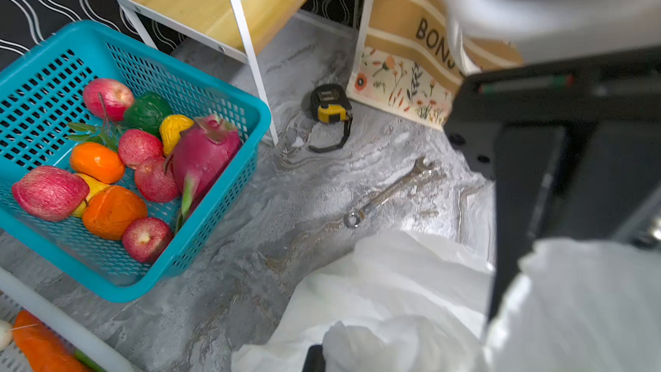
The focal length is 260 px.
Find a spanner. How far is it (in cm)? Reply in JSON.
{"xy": [355, 217], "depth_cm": 39.3}
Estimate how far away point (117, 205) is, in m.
0.331
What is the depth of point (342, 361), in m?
0.082
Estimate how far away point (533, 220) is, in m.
0.082
